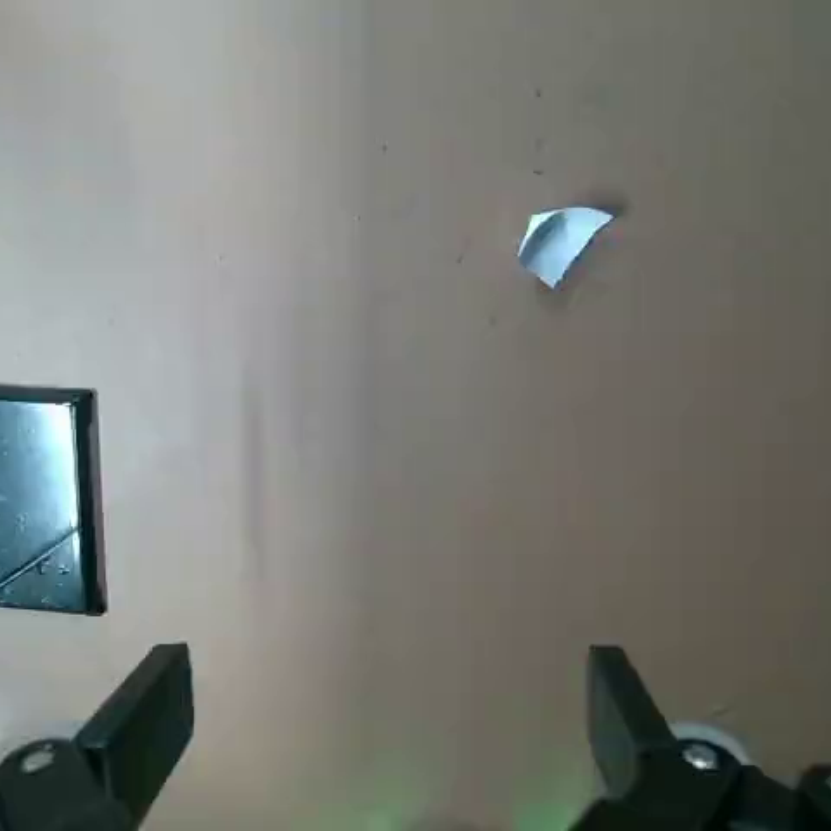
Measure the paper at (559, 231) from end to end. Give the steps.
True size ≈ 6.0 cm
Edge pixels: (529, 269), (580, 207)
Size in the image = √((580 - 529)² + (269 - 207)²) = 80 px
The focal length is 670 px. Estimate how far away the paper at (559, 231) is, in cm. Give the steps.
Distance from the camera = focal length · true size / size in the image = 670 · 6.0 / 80 = 50.2 cm
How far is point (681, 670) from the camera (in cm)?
60.1
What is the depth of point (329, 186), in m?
0.522
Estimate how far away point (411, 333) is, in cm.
54.5
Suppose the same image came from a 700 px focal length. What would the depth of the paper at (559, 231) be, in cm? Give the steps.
Distance from the camera = focal length · true size / size in the image = 700 · 6.0 / 80 = 52.5 cm
